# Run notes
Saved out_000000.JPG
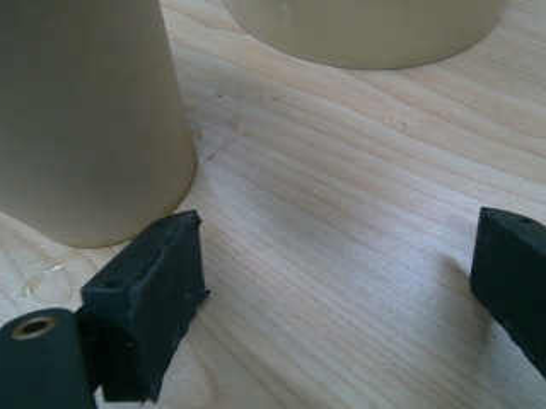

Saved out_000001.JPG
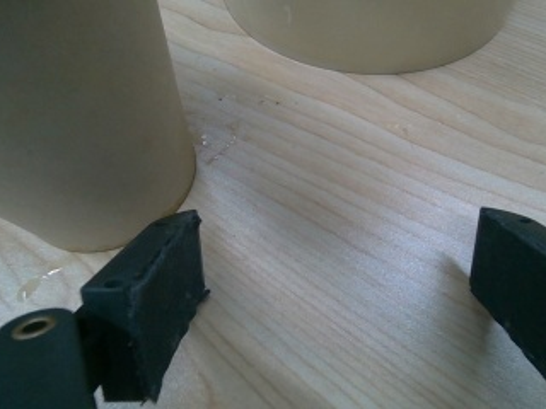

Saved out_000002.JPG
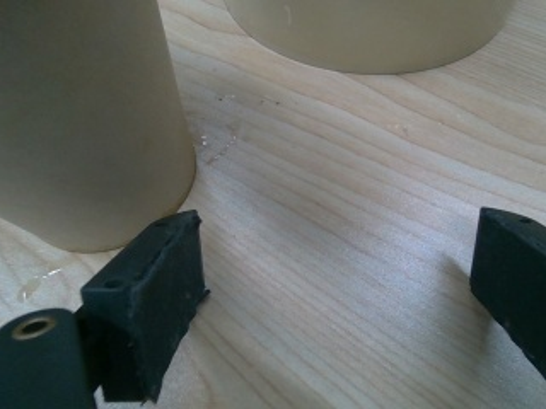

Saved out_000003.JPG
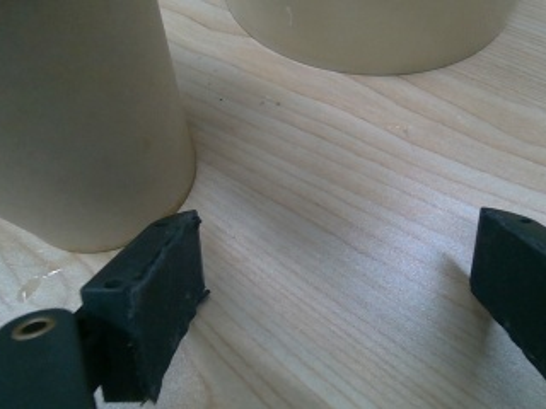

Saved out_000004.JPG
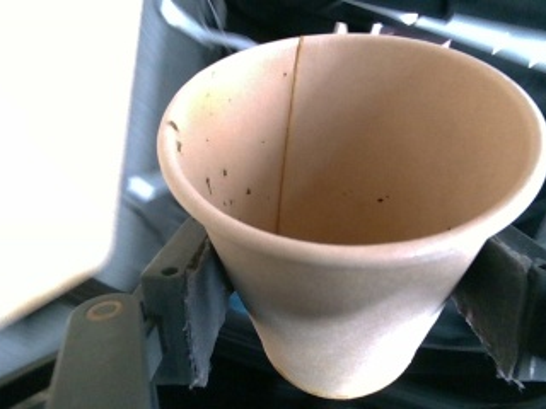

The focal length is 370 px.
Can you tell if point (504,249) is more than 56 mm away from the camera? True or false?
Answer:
true
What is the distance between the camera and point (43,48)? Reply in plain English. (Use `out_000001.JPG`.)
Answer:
About 59 mm from the camera.
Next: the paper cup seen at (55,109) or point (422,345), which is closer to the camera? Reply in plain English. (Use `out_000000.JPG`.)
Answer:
The paper cup seen at (55,109) is nearer the lens.
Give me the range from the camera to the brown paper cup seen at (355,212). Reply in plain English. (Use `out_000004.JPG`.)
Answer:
132 mm.
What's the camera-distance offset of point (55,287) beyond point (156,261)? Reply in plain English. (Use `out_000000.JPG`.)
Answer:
About 39 mm further away.
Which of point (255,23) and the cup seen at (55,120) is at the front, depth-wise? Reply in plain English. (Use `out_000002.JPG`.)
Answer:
The cup seen at (55,120) is closer.
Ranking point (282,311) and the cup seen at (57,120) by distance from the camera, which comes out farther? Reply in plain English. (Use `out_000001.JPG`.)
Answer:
Point (282,311) is the more distant one.
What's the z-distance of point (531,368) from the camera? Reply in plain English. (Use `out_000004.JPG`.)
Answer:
Point (531,368) sits about 69 mm away.
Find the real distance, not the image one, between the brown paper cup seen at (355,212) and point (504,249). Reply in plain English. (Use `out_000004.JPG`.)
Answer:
I'd say 64 mm.
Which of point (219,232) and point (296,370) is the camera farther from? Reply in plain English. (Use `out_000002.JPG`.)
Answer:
Farther: point (219,232)
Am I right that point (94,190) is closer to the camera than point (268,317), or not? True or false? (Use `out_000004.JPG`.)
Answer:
false
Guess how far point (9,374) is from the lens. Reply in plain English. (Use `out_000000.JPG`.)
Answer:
Looks like 48 mm.
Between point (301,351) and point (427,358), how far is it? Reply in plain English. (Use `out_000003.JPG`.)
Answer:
roughly 32 mm
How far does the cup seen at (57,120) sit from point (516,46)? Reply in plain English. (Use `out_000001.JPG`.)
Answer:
roughly 165 mm
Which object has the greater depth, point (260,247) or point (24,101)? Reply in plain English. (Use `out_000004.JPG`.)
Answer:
It's point (24,101).
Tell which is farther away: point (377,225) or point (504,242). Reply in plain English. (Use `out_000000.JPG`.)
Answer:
Point (377,225) is further.
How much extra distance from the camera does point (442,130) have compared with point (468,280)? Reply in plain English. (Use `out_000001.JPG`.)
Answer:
About 26 mm.
